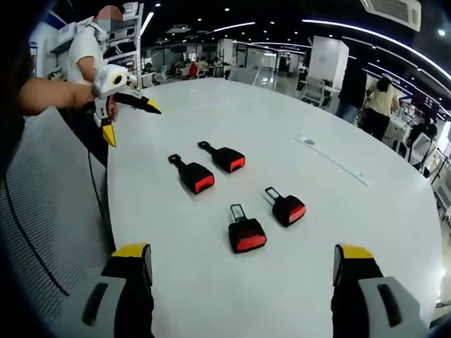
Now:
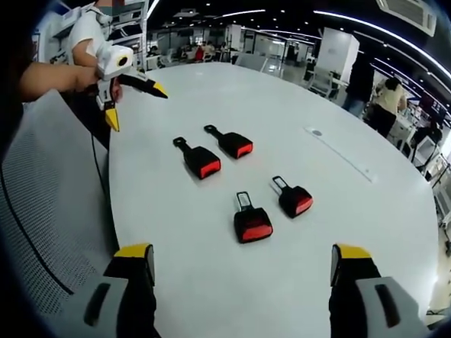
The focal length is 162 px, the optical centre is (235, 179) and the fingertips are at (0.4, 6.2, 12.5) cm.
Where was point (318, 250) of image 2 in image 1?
[314, 257]
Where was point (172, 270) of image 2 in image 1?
[170, 282]
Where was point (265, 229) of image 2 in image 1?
[259, 239]
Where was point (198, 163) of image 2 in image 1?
[192, 179]
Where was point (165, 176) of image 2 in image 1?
[162, 192]
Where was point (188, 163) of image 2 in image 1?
[183, 179]
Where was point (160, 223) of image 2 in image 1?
[158, 236]
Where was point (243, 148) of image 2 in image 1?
[236, 162]
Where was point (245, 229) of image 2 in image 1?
[239, 240]
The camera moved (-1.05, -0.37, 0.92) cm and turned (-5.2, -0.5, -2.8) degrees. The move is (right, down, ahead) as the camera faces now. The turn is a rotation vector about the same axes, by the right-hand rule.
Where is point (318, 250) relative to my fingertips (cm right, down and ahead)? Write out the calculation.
Same point in image 1: (314, 257)
Lens distortion: too large to triangulate
Depth ≈ 23.2 cm
Right of the camera ≈ 14.3 cm
Down from the camera ≈ 12.1 cm
Offset = (right, down, depth) - fingertips = (14.3, 12.1, 23.2) - (0.4, 6.2, 12.5) = (13.9, 5.9, 10.7) cm
Between the fingers? no
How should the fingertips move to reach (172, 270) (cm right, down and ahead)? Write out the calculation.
Same point in image 1: (170, 282)
Lens distortion: too large to triangulate
Depth ≈ 19.2 cm
Right of the camera ≈ -9.0 cm
Down from the camera ≈ 12.9 cm
Offset = (right, down, depth) - fingertips = (-9.0, 12.9, 19.2) - (0.4, 6.2, 12.5) = (-9.4, 6.7, 6.7) cm
Between the fingers? no
